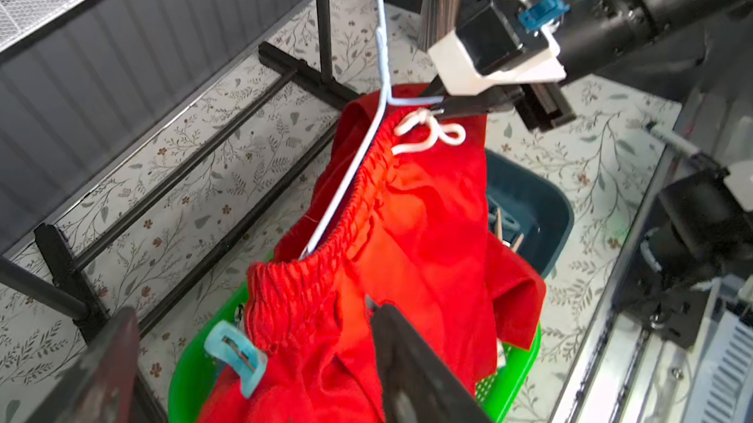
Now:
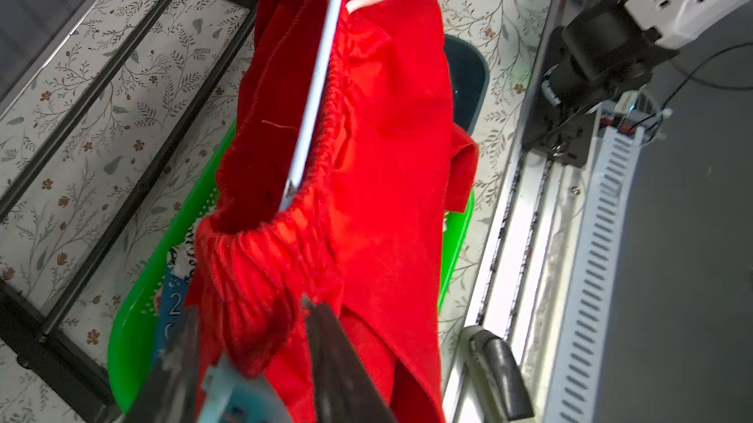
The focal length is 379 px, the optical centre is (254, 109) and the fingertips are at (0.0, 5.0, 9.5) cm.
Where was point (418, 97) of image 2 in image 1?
[458, 232]
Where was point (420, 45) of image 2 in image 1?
[464, 189]
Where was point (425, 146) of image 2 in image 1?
[464, 273]
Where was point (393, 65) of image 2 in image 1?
[433, 202]
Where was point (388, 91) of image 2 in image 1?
[426, 222]
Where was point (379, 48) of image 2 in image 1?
[419, 186]
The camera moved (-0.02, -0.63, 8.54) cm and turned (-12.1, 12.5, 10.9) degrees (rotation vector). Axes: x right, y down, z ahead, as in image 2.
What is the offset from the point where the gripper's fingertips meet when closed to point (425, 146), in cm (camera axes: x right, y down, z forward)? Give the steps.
In image 1: (464, 273)
Lens distortion: small
Without the rotation = (464, 273) rotated by (12.1, -12.5, -10.9) degrees = (374, 146)
Parallax in x = 374 - 425 = -51 px
Pixels from centre = 374 - 254 = 120 px
Depth = (focal length × move right - pixels from centre × move ahead) / parallax = (379 × (-0.02) - 120 × 8.54) / (-51) = (-7.58 - 1024.8) / (-51) = -1032.38 / (-51) = 20.2 cm
Right of the camera ≈ 9.1 cm
Down from the camera ≈ 1.8 cm
From the fingertips = (right, down, depth) - fingertips = (9.1, 1.8, 20.2) - (0.0, 5.0, 9.5) = (9.1, -3.2, 10.7) cm
Would closing now pinch that exact spot? no
